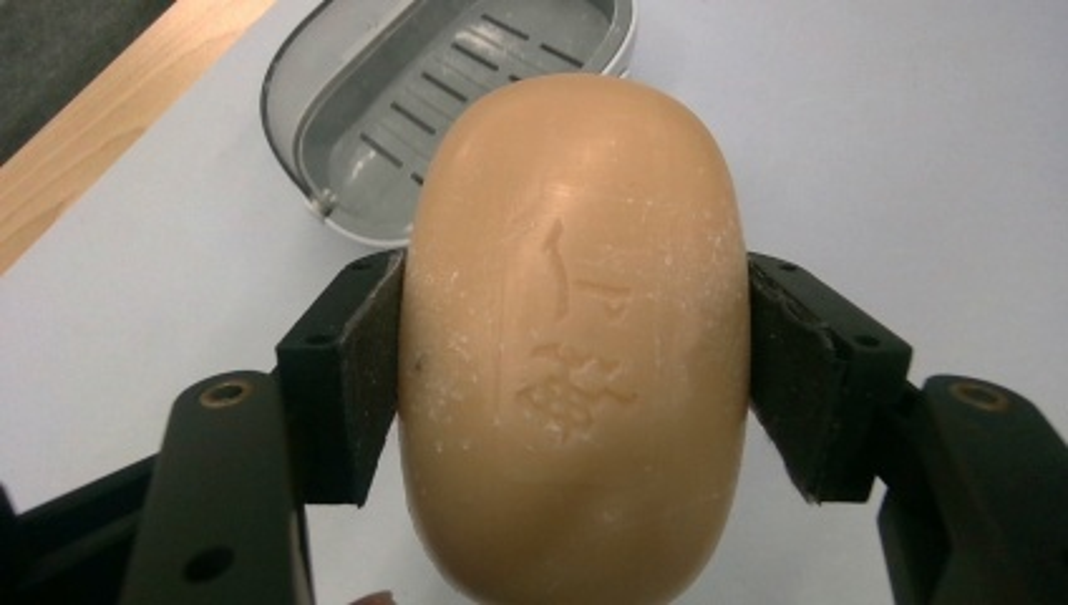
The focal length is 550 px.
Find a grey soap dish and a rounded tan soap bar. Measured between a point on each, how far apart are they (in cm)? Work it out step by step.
Grey soap dish: pixel (384, 66), depth ≈ 20.3 cm
Rounded tan soap bar: pixel (575, 308), depth ≈ 8.1 cm
Gap across the image ≈ 10.8 cm
Depth gap = 20.3 - 8.1 = 12.2 cm
Total distance = sqrt(gap across the image^2 + depth gap^2) = sqrt(10.8^2 + 12.2^2) = 16.3 cm
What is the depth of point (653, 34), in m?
0.230
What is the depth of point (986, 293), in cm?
19.5
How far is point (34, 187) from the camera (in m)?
0.259
